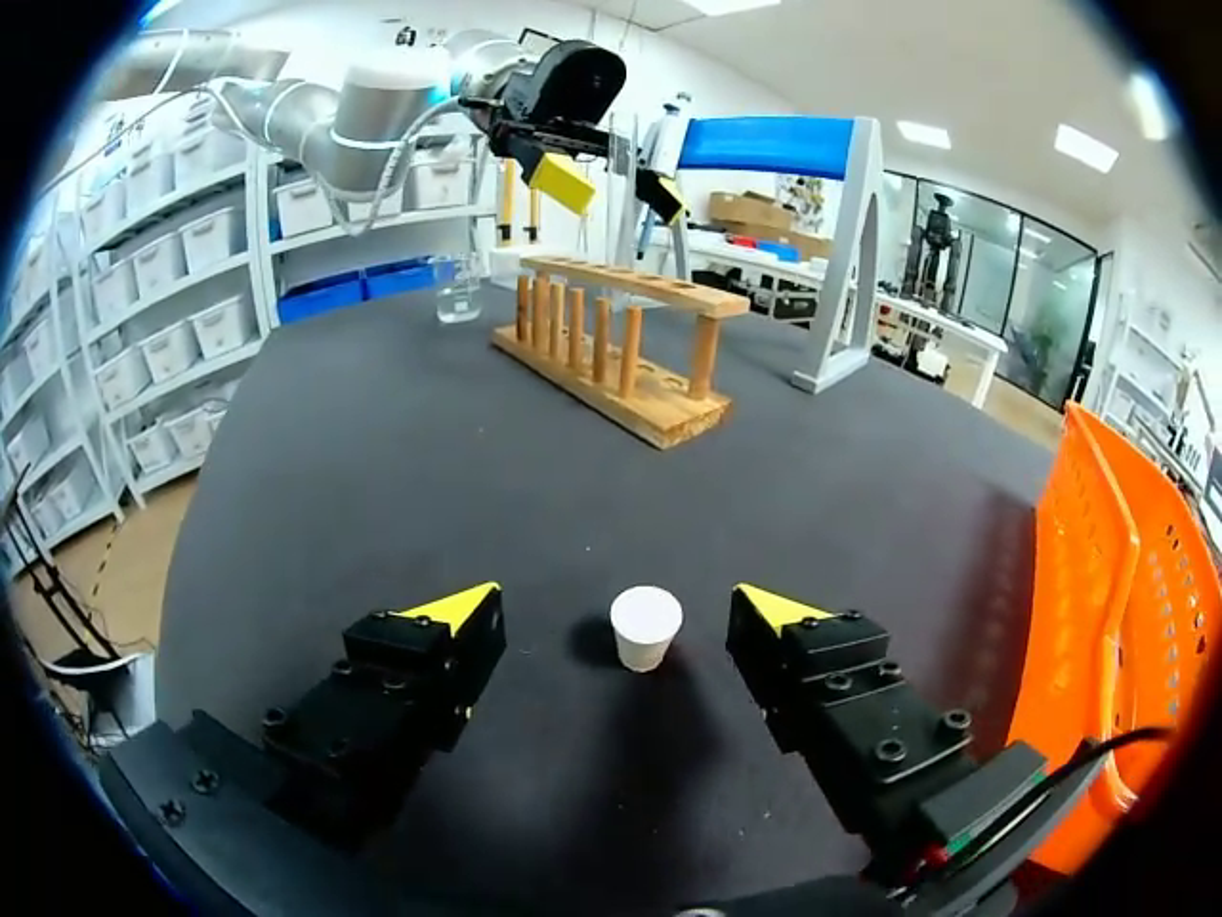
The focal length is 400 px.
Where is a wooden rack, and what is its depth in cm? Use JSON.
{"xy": [663, 405], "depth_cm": 25.3}
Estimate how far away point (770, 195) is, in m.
3.524
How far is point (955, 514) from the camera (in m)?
0.186
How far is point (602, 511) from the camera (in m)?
0.190
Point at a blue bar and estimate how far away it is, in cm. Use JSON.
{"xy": [745, 144], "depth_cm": 32.4}
